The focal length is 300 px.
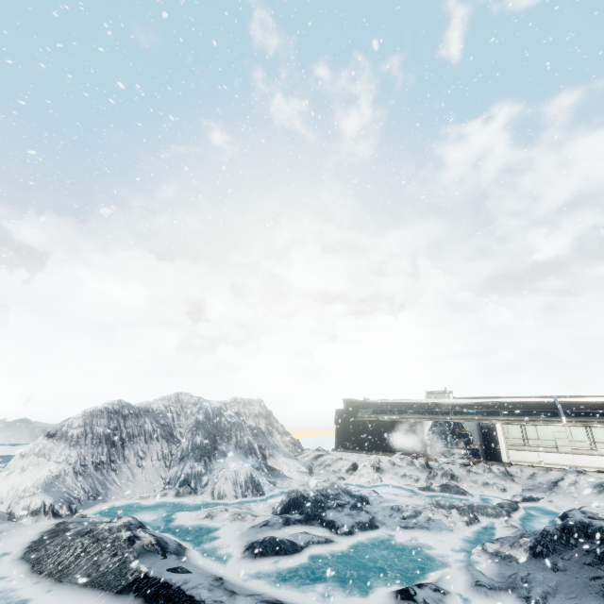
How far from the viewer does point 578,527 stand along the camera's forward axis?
30.8ft

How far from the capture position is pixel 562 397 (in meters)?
24.3

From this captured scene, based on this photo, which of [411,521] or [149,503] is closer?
[411,521]

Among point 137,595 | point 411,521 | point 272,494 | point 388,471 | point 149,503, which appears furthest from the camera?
point 388,471

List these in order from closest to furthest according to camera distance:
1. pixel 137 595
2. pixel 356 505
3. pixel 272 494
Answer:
pixel 137 595
pixel 356 505
pixel 272 494

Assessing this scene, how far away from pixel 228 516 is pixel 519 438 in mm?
20887

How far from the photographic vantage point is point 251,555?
32.9 feet

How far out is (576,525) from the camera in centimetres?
946

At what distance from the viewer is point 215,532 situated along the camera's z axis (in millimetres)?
12320

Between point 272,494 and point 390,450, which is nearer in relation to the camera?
point 272,494

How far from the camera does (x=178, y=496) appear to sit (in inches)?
656

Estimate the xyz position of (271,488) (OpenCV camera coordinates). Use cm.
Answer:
(-188, 1143, 1852)

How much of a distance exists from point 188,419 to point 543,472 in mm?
25594

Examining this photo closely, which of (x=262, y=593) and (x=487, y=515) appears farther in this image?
(x=487, y=515)

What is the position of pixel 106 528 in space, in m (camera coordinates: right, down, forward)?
(-6.62, 7.67, 10.21)

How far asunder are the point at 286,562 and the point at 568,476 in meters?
18.2

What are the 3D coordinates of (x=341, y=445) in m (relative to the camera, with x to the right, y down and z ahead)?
(3.81, 13.99, 29.36)

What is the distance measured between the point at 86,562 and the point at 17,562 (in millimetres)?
2698

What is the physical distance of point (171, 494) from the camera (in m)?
17.0

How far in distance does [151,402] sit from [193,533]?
49.5 feet

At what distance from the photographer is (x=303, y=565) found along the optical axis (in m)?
9.98

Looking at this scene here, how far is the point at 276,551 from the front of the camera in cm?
1020

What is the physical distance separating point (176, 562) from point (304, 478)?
13.6 m
